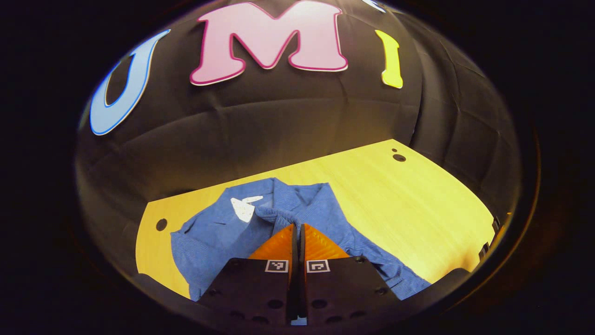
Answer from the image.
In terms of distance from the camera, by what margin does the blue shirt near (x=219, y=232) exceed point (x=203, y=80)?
3 inches.
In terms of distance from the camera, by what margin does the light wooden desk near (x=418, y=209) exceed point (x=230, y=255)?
2 inches.
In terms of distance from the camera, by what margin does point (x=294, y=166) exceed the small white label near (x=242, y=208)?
5 inches.
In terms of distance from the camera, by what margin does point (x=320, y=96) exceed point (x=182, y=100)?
5 inches.
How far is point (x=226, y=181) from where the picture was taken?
17 inches.
